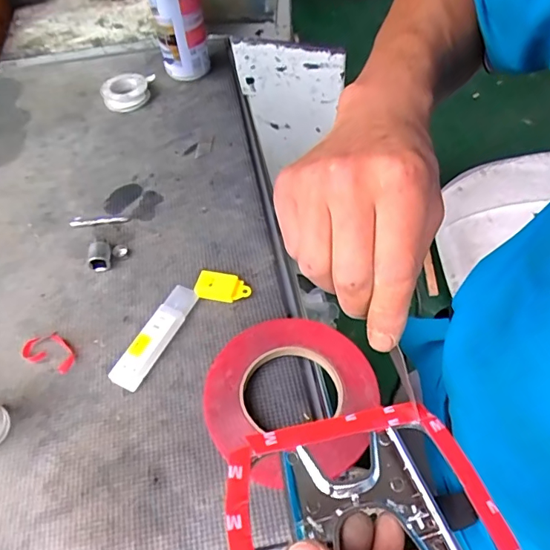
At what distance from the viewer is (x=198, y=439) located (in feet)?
1.238

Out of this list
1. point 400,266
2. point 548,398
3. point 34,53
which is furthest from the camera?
point 34,53

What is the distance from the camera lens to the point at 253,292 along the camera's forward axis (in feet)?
1.494

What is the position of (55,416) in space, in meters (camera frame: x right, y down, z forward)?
(-0.180, 0.116, 0.395)

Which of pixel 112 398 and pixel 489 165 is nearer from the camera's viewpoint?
pixel 112 398

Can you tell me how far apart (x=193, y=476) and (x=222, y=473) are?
2.2 cm

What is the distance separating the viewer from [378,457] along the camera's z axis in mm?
241

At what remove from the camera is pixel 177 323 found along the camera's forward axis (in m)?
0.434

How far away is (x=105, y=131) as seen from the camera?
0.621 meters

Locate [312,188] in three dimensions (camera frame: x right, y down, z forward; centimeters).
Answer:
(1.9, -4.4, 24.6)

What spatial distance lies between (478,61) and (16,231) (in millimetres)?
480

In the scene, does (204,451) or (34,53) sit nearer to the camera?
(204,451)

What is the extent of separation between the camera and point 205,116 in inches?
24.86

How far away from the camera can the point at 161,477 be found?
35.9 cm

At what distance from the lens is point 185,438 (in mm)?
378

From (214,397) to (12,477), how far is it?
162 mm

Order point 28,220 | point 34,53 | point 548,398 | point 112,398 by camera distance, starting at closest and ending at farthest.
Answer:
point 548,398
point 112,398
point 28,220
point 34,53

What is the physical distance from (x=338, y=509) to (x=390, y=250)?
12.3 cm

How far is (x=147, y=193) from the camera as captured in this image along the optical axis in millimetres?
550

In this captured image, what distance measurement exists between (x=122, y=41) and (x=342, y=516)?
3.378ft

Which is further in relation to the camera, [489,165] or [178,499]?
[489,165]

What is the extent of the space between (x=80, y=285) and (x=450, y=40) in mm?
386

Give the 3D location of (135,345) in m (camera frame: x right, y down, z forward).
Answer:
(-0.120, 0.061, 0.414)
